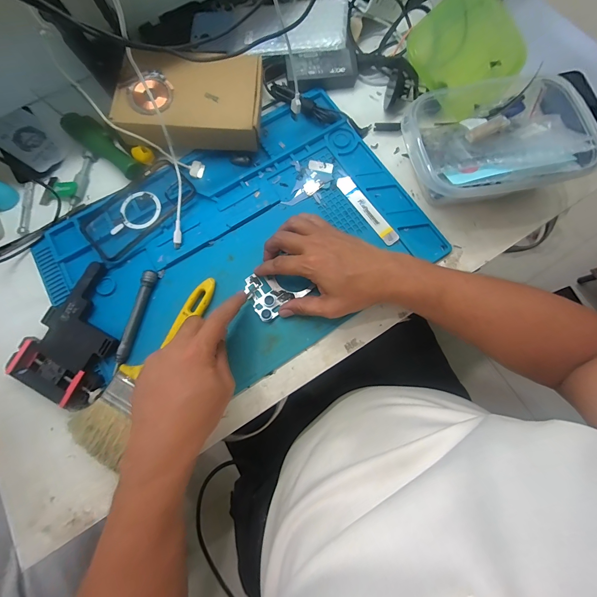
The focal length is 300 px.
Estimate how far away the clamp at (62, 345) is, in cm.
36.9
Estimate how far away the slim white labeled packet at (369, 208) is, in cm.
41.8
